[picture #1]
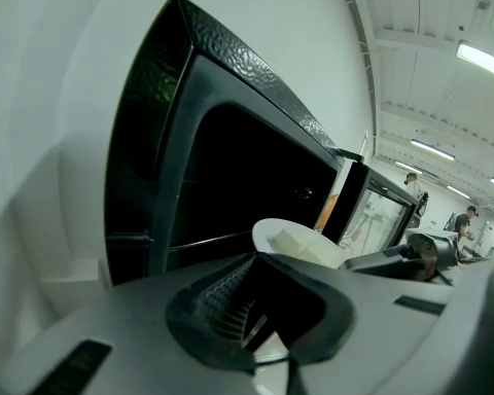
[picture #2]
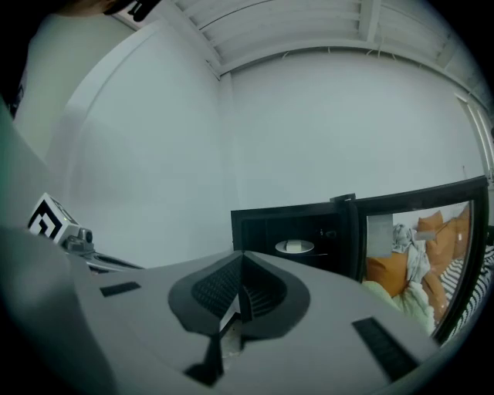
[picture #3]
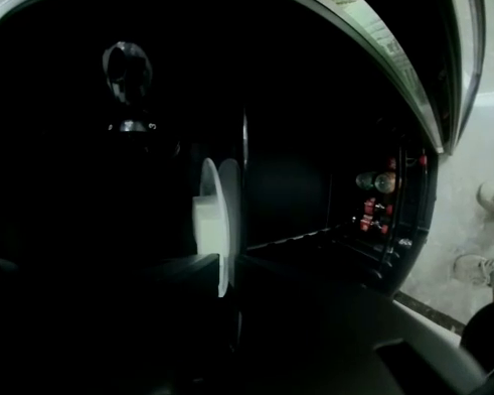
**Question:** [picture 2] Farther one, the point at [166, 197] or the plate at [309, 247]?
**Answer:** the point at [166, 197]

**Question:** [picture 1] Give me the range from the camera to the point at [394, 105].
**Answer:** 78.4 in

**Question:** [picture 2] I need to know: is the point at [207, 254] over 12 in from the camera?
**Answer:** yep

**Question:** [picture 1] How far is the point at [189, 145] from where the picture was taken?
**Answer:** 2.6 in

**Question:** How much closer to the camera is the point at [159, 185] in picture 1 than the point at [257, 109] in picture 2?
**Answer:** 33.0 in

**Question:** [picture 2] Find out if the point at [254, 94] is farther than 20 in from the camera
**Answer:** yep

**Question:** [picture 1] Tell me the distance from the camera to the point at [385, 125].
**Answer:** 105.7 in

